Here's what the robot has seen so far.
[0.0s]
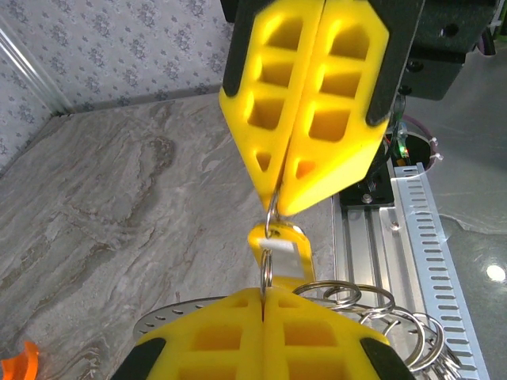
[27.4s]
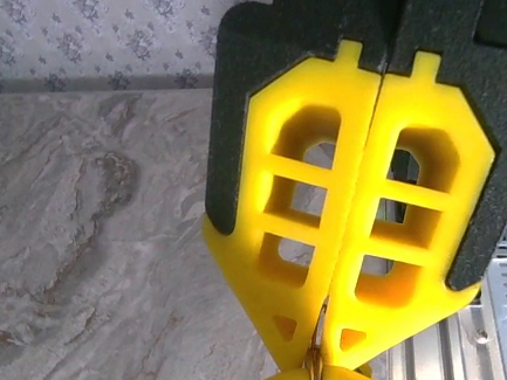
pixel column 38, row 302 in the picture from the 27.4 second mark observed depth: 17.9 in.
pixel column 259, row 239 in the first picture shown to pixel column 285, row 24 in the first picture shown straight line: 2.7 in.
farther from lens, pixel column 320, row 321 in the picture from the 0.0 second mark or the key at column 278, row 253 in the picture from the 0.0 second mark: The key at column 278, row 253 in the picture from the 0.0 second mark.
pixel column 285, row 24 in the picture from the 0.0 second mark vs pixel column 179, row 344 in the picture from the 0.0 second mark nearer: Pixel column 179, row 344 in the picture from the 0.0 second mark.
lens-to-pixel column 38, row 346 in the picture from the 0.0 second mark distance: 15.5 in.
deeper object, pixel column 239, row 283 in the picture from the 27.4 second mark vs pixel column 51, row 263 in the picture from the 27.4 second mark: Pixel column 51, row 263 in the picture from the 27.4 second mark.
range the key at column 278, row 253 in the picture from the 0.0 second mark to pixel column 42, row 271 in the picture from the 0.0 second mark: 20.0 in.
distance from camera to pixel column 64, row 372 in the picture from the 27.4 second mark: 15.6 in.
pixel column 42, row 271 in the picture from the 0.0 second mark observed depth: 18.7 in.
